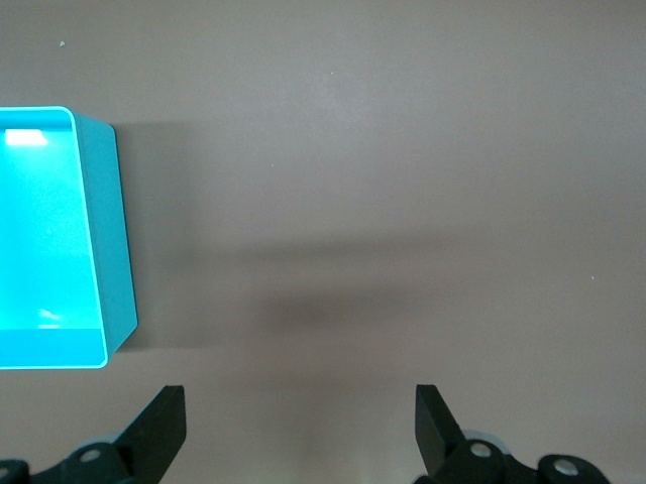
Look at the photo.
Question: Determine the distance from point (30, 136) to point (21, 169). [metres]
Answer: 0.050

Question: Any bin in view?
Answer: Yes

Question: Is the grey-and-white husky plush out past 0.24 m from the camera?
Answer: Not visible

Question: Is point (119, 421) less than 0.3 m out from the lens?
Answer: No

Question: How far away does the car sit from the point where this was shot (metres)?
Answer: Not in this picture

